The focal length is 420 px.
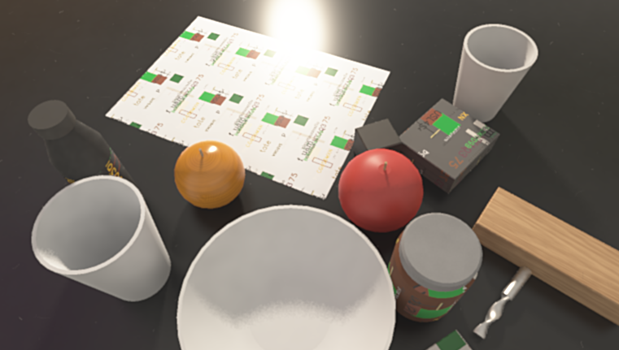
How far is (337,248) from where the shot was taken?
396 mm

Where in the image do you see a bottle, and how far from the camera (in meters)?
[75,144], 0.347 meters

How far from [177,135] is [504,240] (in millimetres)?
373

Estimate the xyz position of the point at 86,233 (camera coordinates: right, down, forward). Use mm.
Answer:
(-197, 52, 375)

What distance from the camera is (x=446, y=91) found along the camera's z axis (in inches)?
20.94

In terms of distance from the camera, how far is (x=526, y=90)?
528 millimetres

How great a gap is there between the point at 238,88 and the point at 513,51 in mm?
326

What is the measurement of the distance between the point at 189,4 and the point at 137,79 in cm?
16.4

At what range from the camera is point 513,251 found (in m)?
0.392

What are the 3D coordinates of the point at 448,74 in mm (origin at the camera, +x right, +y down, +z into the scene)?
(180, -130, 548)

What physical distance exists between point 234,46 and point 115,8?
0.696ft

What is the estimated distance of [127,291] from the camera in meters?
0.366

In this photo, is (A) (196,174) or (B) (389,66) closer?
(A) (196,174)

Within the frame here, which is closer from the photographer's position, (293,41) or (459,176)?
(459,176)

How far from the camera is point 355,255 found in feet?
1.267

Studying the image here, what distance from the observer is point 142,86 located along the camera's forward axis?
55.3 cm

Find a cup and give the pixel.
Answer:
(99, 235)

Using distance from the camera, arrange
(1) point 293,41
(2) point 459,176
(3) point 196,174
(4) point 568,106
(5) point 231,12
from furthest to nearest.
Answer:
(5) point 231,12 > (1) point 293,41 > (4) point 568,106 > (2) point 459,176 > (3) point 196,174

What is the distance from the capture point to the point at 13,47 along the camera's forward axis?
23.82 inches
